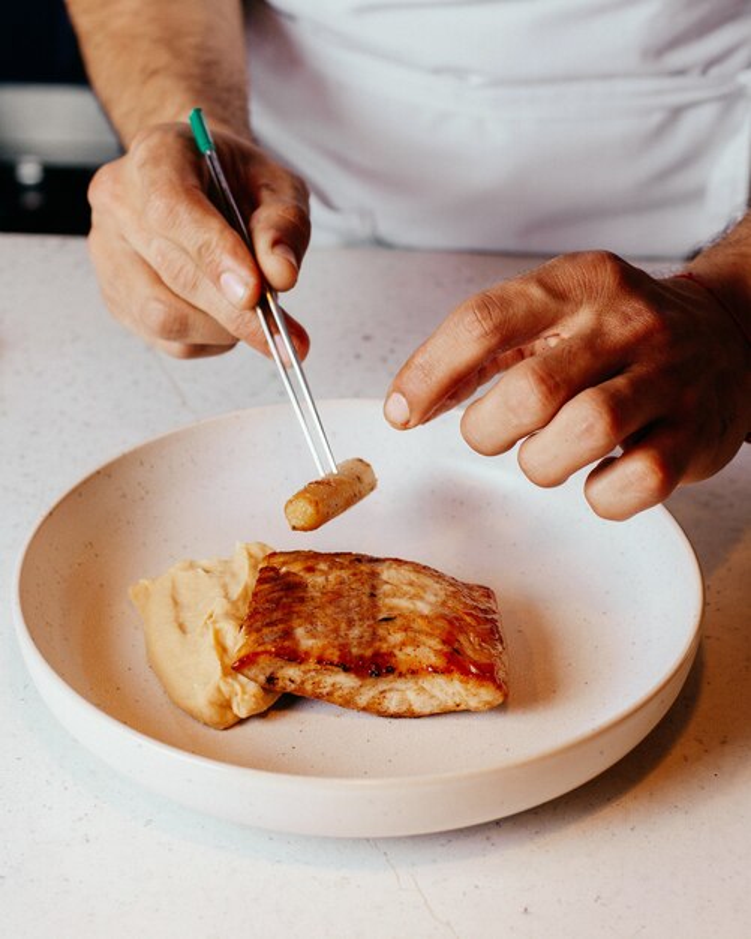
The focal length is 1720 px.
In the real scene, the metal tweezers at pixel (x=270, y=312) and the spot at pixel (x=475, y=533) are separated by 11.9 centimeters, point to point.
Looking at the spot at pixel (x=616, y=137) and the spot at pixel (x=475, y=533), the camera sits closer to the spot at pixel (x=475, y=533).
The metal tweezers sits 67.7 centimeters from the camera.
The range from the camera to the creamy yellow puree at pixel (x=203, y=635) is 60.4 centimeters.
From the spot at pixel (x=475, y=636) to the creamy yellow puree at pixel (x=203, y=635) it is 9.6 centimeters.
Measured from the camera, the spot at pixel (x=475, y=636) is 59.0 centimeters away.
From the viewpoint of this photo, the spot at pixel (x=86, y=527) is 66.6 centimeters away.
